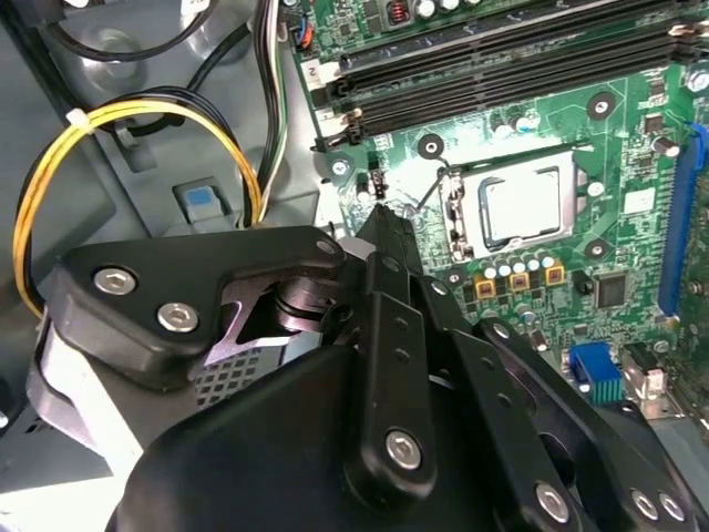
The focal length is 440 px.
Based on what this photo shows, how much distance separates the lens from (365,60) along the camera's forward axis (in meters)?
0.164

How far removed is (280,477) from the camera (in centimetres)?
6.0

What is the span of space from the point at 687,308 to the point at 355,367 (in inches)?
8.66

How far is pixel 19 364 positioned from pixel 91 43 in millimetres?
139

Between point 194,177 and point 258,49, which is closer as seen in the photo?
point 258,49

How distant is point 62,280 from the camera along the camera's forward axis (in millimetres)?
70

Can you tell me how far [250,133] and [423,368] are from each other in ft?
0.541

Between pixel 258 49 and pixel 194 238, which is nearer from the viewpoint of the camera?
pixel 194 238

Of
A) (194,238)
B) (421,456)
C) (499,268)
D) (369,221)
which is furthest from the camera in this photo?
(499,268)

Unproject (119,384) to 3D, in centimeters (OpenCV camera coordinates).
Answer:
(-3.8, 2.0, 7.0)

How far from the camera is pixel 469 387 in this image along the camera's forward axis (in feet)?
0.288

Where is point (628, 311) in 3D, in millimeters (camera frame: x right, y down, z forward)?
(159, 29, 251)

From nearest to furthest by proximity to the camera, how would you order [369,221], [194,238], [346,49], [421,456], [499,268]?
[421,456], [194,238], [369,221], [346,49], [499,268]

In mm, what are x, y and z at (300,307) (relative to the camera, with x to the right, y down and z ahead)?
(-14, 12, 115)

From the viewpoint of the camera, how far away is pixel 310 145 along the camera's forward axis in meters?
0.215

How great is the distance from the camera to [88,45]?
0.633 feet

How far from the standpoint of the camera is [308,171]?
0.728 feet

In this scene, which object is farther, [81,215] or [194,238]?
[81,215]

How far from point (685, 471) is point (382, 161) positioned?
21.1cm

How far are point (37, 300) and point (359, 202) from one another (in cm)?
14.0

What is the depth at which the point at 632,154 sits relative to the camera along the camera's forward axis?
0.663 ft

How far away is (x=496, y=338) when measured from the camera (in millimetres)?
118

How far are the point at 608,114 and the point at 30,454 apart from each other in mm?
245
